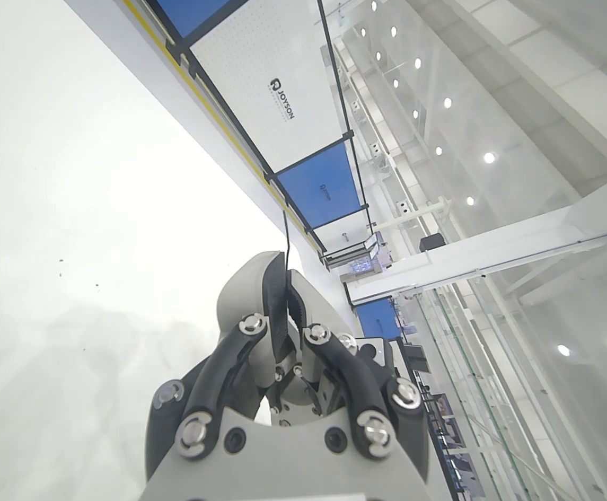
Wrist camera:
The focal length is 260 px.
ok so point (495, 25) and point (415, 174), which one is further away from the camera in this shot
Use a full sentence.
From the camera's viewpoint, the farther of point (495, 25) and point (415, 174) is point (415, 174).
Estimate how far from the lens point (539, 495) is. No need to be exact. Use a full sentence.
From the viewpoint of this photo, point (539, 495) is 12 feet away.
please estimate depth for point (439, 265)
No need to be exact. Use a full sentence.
The estimated depth of point (439, 265) from the camera is 14 feet.
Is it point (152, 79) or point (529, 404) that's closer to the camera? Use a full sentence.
For point (152, 79) versus point (529, 404), closer to the camera is point (152, 79).
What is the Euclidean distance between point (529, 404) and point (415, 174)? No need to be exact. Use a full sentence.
The direct distance between point (529, 404) and point (415, 174) works out to 16 feet.
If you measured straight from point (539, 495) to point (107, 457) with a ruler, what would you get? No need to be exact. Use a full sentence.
The straight-line distance between point (539, 495) and point (107, 457) is 23 feet.
